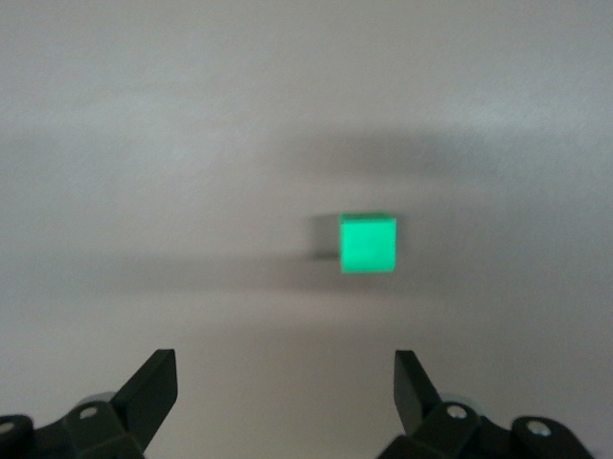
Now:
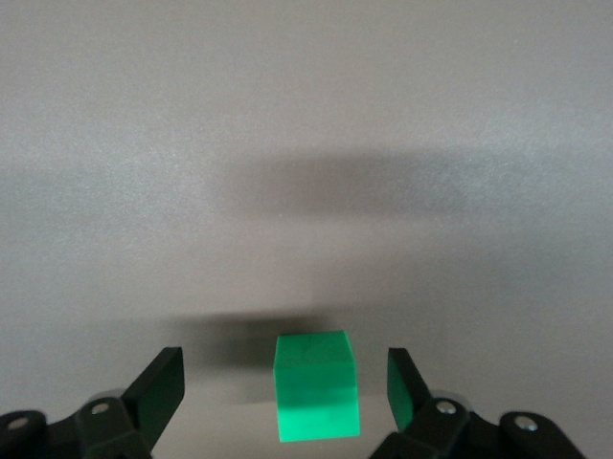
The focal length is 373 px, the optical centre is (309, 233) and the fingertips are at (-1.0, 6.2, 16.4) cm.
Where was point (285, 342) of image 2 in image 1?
[345, 216]
